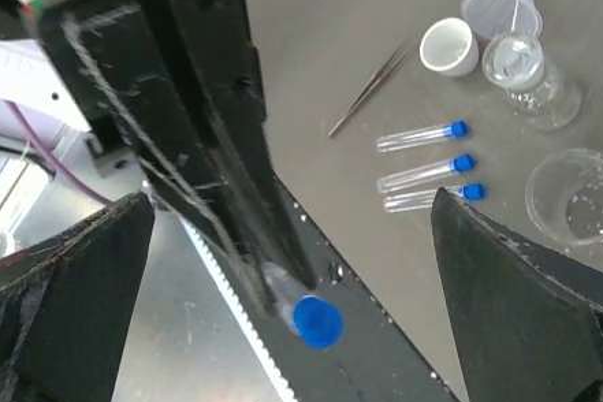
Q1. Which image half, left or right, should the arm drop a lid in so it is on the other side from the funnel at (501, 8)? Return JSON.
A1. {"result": "left"}

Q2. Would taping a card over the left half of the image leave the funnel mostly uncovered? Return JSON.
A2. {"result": "yes"}

